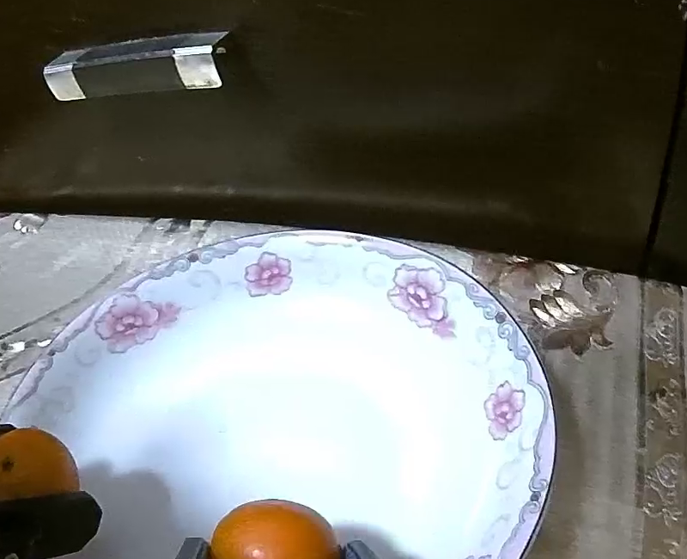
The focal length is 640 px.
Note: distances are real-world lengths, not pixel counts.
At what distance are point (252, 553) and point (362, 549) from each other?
0.023 metres

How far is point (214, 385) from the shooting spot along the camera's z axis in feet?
0.746

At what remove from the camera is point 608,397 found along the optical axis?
0.214 metres

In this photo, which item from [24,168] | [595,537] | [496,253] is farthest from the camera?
[24,168]

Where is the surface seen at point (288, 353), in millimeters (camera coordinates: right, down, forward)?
(-21, 28, 235)

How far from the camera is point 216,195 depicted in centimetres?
31.1

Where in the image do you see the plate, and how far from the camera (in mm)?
[315,387], 222 mm

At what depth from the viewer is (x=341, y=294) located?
244 millimetres

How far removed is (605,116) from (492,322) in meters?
0.099

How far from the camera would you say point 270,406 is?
0.717ft

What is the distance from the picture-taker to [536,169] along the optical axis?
254mm

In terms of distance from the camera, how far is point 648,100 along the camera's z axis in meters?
0.218

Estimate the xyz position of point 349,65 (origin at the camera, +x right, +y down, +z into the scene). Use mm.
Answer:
(4, -87, 248)

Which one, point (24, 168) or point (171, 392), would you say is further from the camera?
point (24, 168)

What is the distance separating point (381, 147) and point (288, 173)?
0.047 meters

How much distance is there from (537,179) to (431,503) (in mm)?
144

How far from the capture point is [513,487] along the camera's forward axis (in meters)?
0.162

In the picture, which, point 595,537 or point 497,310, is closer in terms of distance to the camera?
point 595,537
